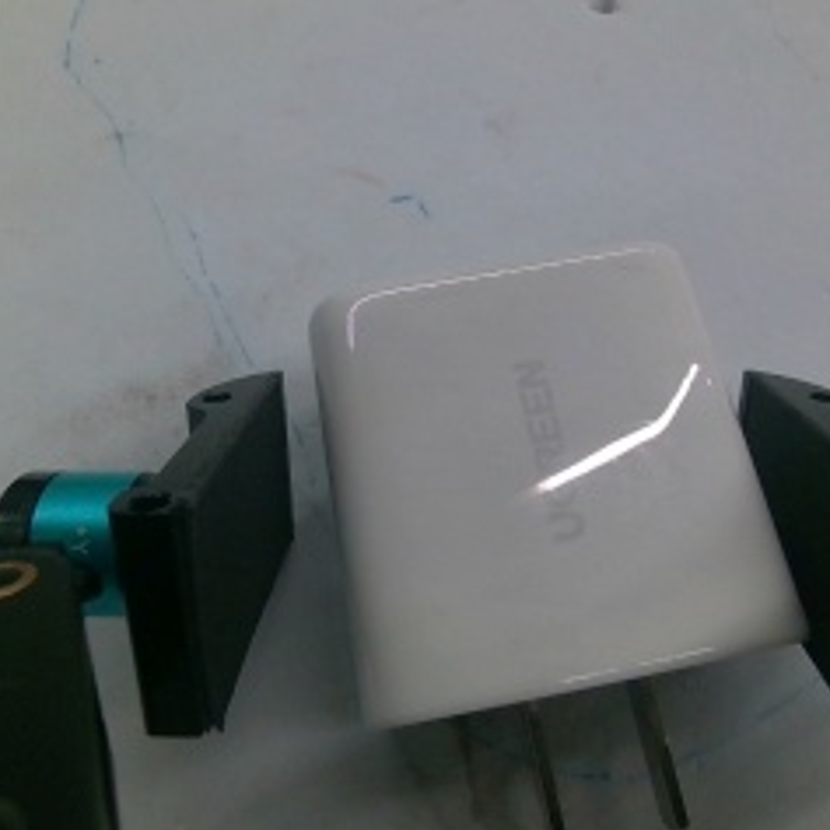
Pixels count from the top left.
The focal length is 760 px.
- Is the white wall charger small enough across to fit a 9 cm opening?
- Yes.
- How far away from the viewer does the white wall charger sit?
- 7.9 cm.
